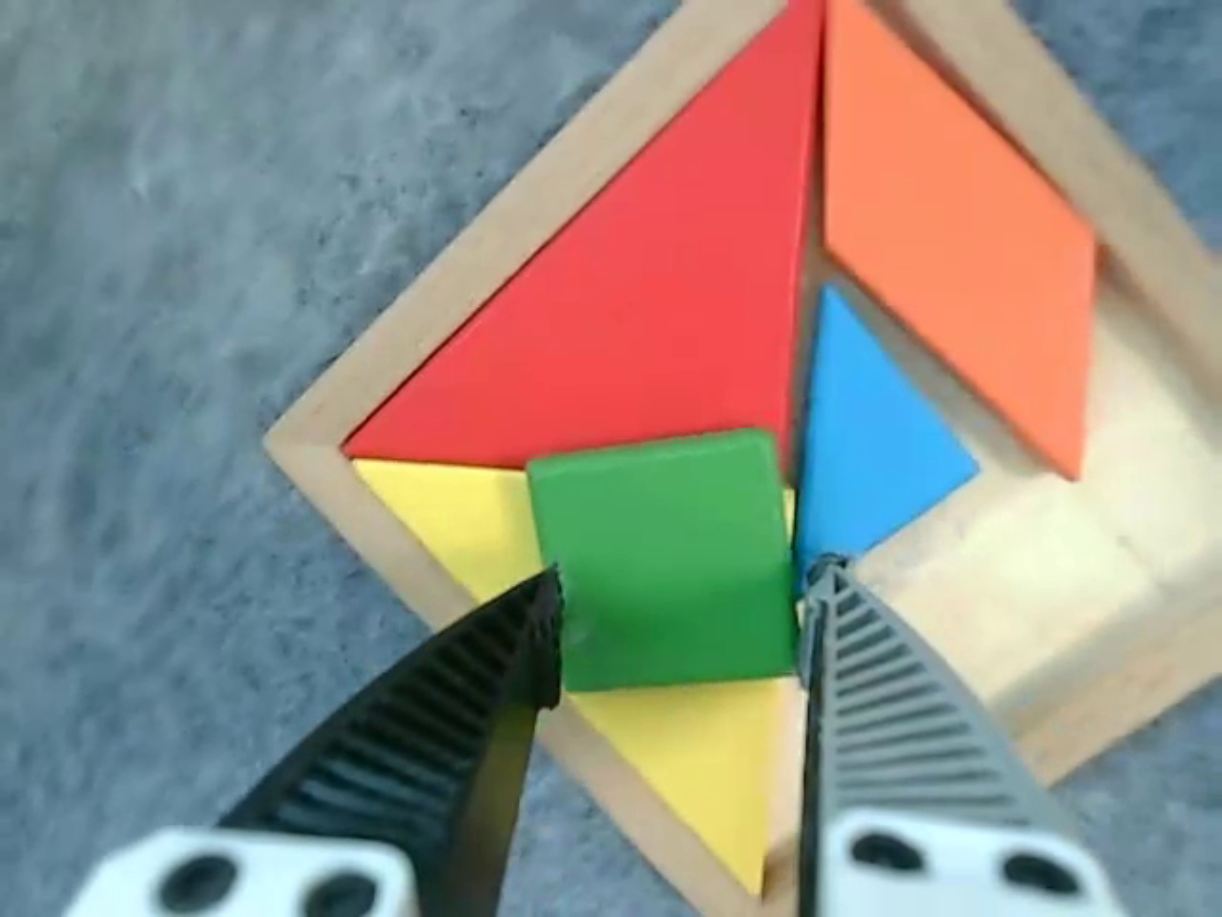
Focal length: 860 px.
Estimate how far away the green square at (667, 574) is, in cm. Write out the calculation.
Real size: about 3.5 cm
Opposite edges: (650, 444), (682, 683)
Size in pixels = sqrt((682 - 650)^2 + (683 - 444)^2) = 241 px
Distance = focal length * real size / size in pixels = 860 * 3.5 / 241 = 12.5 cm
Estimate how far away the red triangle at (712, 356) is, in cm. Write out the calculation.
Real size: about 4.2 cm
Opposite edges: (576, 218), (788, 433)
Size in pixels = sqrt((788 - 576)^2 + (433 - 218)^2) = 302 px
Distance = focal length * real size / size in pixels = 860 * 4.2 / 302 = 12.0 cm
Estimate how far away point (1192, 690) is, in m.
0.131
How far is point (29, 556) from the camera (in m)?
0.154
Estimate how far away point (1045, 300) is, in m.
0.114
